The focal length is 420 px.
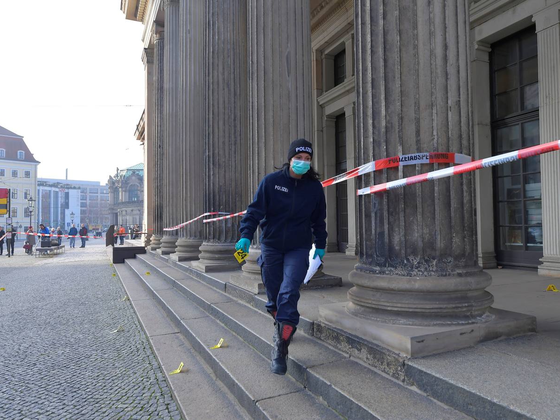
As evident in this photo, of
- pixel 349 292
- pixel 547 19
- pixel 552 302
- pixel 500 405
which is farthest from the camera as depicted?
pixel 547 19

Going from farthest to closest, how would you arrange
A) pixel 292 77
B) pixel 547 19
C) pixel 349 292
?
pixel 547 19 → pixel 292 77 → pixel 349 292

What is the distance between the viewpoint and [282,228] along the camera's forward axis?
333 centimetres

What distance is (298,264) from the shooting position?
3.27 m

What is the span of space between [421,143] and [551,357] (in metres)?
1.62

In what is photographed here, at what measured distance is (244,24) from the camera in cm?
843

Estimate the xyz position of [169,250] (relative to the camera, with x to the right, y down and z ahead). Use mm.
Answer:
(-3307, 1225, 12707)

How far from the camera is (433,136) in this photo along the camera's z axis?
10.1 feet

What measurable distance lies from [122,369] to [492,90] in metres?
8.65

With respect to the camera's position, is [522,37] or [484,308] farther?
[522,37]

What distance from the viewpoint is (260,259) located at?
137 inches

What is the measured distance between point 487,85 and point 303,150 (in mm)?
7203

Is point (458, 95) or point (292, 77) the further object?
point (292, 77)

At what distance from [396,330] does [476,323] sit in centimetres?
57

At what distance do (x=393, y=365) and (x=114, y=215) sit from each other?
77.8m

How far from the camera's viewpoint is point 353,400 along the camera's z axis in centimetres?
237

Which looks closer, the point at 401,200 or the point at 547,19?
the point at 401,200

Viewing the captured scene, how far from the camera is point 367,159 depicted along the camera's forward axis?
3.37 m

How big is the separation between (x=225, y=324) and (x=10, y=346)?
249 centimetres

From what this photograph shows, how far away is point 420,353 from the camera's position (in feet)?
8.55

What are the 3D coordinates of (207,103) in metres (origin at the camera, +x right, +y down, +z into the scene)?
(-1.45, -2.14, 8.52)

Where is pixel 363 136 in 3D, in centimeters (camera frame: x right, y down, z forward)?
(68, -60, 342)

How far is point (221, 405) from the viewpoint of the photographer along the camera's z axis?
3.04 m
